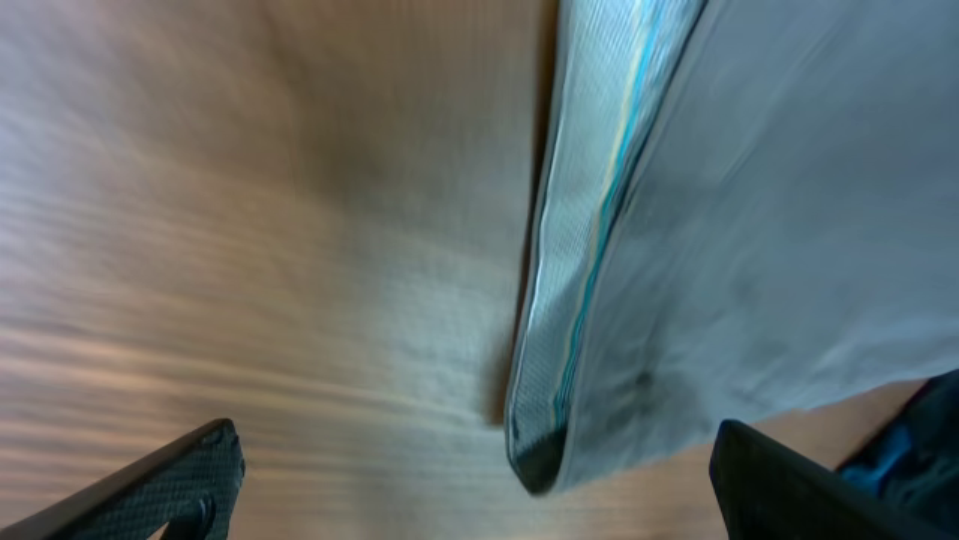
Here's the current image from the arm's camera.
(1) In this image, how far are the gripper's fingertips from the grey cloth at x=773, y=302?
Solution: roughly 7.6 inches
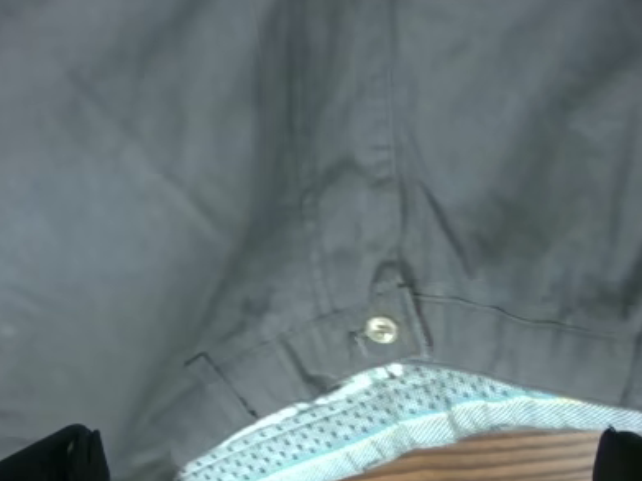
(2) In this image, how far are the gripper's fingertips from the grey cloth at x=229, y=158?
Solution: roughly 6.7 inches
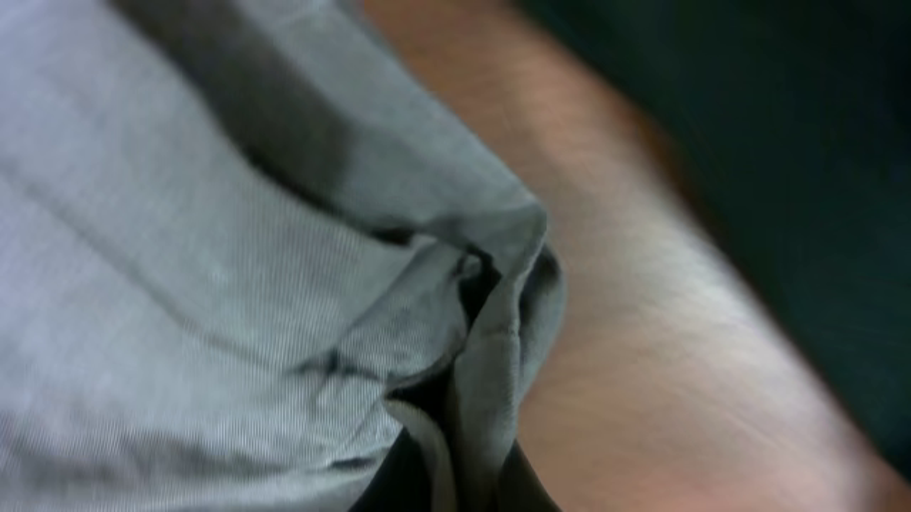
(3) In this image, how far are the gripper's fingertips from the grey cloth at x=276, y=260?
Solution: roughly 1.9 inches
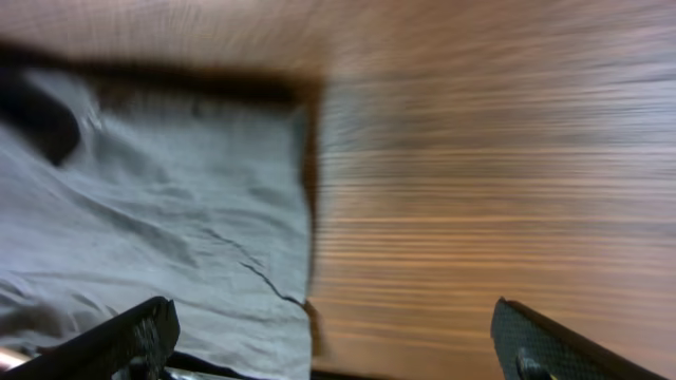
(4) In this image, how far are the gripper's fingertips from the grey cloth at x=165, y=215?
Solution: roughly 4.4 inches
